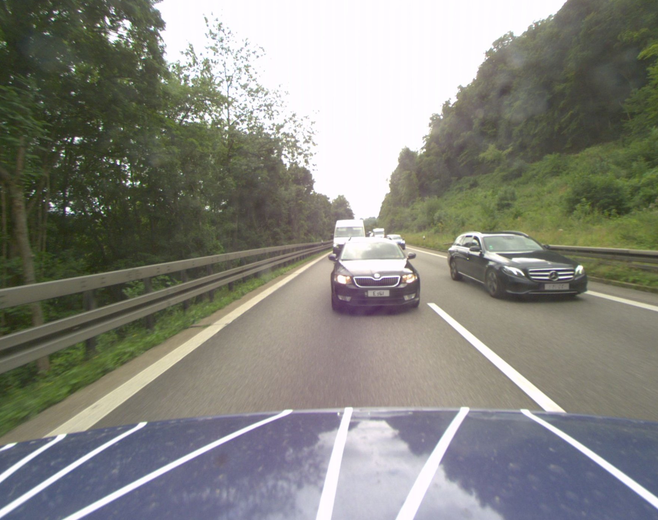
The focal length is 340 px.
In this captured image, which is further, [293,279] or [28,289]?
[293,279]

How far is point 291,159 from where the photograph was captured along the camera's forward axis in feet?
84.4

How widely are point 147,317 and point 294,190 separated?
93.8 feet

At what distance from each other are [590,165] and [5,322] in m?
73.3

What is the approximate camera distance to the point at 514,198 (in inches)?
2251

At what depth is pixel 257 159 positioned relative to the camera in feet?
78.9

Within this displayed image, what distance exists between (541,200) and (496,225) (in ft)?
74.5

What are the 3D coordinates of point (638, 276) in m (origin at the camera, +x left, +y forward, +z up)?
(-7.49, 7.87, -0.41)

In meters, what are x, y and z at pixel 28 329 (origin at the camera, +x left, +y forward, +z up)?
(7.35, 9.07, -1.67)

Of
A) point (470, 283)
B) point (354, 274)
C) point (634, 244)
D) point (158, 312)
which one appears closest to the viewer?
point (158, 312)

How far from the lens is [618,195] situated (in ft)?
99.3

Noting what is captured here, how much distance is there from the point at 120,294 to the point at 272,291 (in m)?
5.54

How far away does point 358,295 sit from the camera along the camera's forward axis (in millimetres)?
6295

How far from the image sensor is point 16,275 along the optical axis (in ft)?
26.2

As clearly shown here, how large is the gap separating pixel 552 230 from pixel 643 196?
20.1 m

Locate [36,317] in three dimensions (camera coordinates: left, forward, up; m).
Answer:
(3.11, 3.94, -0.60)

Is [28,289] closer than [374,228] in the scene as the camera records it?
Yes

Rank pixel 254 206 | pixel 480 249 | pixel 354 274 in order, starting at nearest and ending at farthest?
1. pixel 354 274
2. pixel 480 249
3. pixel 254 206

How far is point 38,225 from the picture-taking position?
964 centimetres

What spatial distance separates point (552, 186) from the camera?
2027 inches

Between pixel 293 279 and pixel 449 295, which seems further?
pixel 293 279

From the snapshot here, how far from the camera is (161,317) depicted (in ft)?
19.1

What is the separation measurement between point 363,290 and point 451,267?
5.44 m
